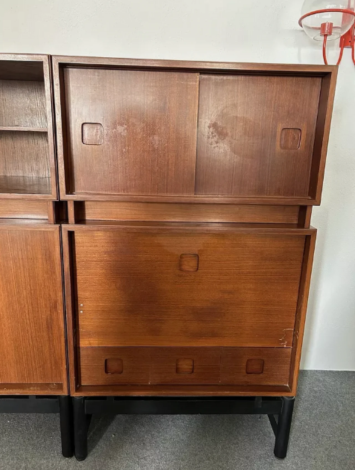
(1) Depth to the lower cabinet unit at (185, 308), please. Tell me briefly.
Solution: Maybe 4.8 ft.
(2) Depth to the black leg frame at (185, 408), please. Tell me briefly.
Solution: Maybe 5.0 ft.
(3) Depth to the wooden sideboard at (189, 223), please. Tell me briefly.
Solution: Maybe 4.7 ft.
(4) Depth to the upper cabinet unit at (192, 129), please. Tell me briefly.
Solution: Maybe 4.4 ft.
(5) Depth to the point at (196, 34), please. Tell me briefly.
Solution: Maybe 5.6 ft.
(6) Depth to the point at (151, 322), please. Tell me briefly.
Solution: Maybe 4.8 ft.
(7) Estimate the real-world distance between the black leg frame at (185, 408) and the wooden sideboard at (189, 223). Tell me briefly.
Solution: About 2.3 ft, straight-line.
